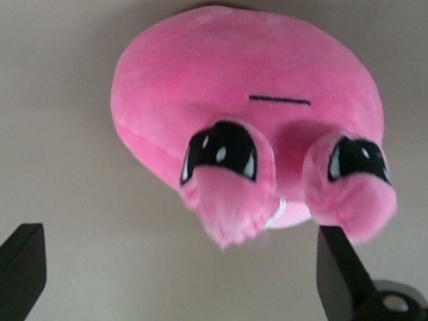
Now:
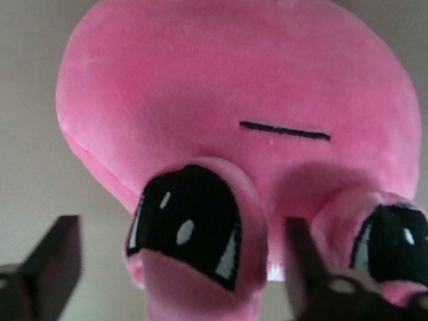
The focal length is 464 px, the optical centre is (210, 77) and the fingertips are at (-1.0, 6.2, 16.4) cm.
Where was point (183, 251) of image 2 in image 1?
[221, 163]
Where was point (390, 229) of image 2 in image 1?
[352, 148]
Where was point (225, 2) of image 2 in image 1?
[231, 23]
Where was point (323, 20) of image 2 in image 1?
[300, 32]
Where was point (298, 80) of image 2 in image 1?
[285, 67]
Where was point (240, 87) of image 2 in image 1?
[246, 73]
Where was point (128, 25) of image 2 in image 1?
[165, 44]
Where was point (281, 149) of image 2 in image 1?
[278, 112]
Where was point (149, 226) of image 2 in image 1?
[197, 158]
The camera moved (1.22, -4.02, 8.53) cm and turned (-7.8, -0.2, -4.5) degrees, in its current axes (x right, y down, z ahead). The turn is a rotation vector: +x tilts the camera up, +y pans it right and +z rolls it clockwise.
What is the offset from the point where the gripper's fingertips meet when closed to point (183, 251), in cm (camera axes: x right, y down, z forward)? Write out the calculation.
In image 1: (221, 163)
Lens distortion: small
Without the rotation = (221, 163) rotated by (7.8, 0.2, 4.5) degrees = (218, 100)
Disparity in y = 100 - 251 = -151 px
Pixels from centre = 100 - 77 = 23 px
Depth = (focal length · move down - pixels from centre · move ahead) / disparity = (464 · (-4.02) - 23 · 8.53) / (-151) = (-1865.28 - 196.19) / (-151) = -2061.47 / (-151) = 13.7 cm
Right of the camera = (x - centre x) · depth / focal length = (183 - 210) · 13.7 / 464 = -0.8 cm
Down from the camera = (y - centre y) · depth / focal length = (251 - 77) · 13.7 / 464 = 5.1 cm
From the fingertips = (right, down, depth) - fingertips = (-0.8, 5.1, 13.7) - (-1.0, 6.2, 16.4) = (0.2, -1.1, -2.7) cm
Between the fingers? maybe
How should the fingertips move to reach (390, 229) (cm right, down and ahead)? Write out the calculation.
In image 1: (352, 148)
Lens distortion: small
Without the rotation = (352, 148) rotated by (7.8, 0.2, 4.5) degrees = (348, 95)
Disparity in y = 95 - 229 = -134 px
Pixels from centre = 95 - 77 = 18 px
Depth = (focal length · move down - pixels from centre · move ahead) / disparity = (464 · (-4.02) - 18 · 8.53) / (-134) = (-1865.28 - 153.54) / (-134) = -2018.82 / (-134) = 15.1 cm
Right of the camera = (x - centre x) · depth / focal length = (390 - 210) · 15.1 / 464 = 5.9 cm
Down from the camera = (y - centre y) · depth / focal length = (229 - 77) · 15.1 / 464 = 4.9 cm
From the fingertips = (right, down, depth) - fingertips = (5.9, 4.9, 15.1) - (-1.0, 6.2, 16.4) = (6.9, -1.3, -1.3) cm
Between the fingers? no
